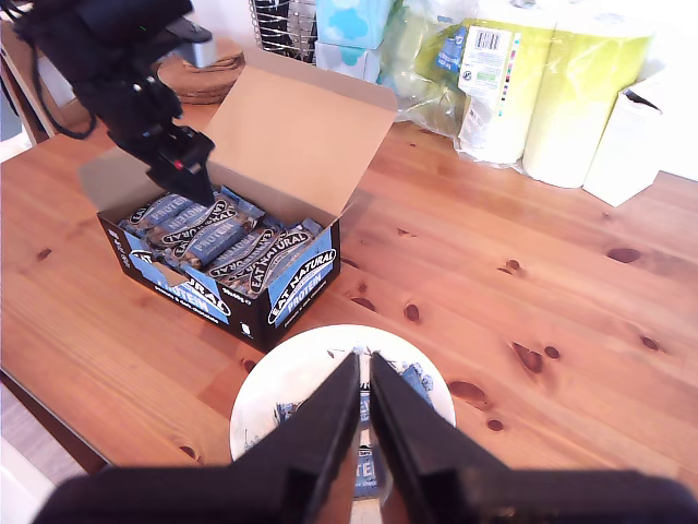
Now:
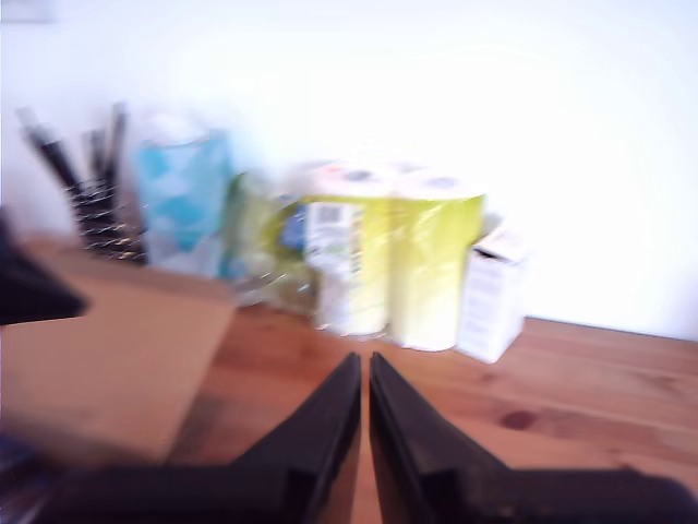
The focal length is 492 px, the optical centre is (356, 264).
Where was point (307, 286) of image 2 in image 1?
[452, 110]
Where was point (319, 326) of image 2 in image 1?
[457, 149]
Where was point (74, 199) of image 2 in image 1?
[254, 3]
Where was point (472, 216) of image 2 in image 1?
[632, 58]
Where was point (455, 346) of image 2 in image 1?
[583, 186]
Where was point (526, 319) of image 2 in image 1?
[660, 173]
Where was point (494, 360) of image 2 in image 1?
[618, 204]
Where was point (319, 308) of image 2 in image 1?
[460, 132]
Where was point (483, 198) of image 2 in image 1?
[649, 39]
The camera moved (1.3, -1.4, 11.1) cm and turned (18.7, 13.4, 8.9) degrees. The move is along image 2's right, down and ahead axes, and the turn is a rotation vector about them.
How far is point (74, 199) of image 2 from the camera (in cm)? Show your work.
Match in image 1: (254, 3)
Lens distortion: small
Without the rotation = (254, 3) rotated by (-18.7, -13.4, -8.9) degrees = (116, 198)
Parallax in x = 116 - 74 = 42 px
Pixels from centre = 116 - 356 = -240 px
Depth = (focal length * move right - pixels from centre * move ahead) / parallax = (492 * 1.3 - (-240) * 11.1) / 42 = (639.6 - (-2664)) / 42 = 3303.6 / 42 = 78.7 cm
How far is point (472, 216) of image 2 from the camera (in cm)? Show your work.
Match in image 1: (632, 58)
Lens distortion: small
Without the rotation = (632, 58) rotated by (-18.7, -13.4, -8.9) degrees = (463, 214)
Parallax in x = 463 - 472 = -9 px, too small to triangulate
Depth by eye ~ 59.5 cm
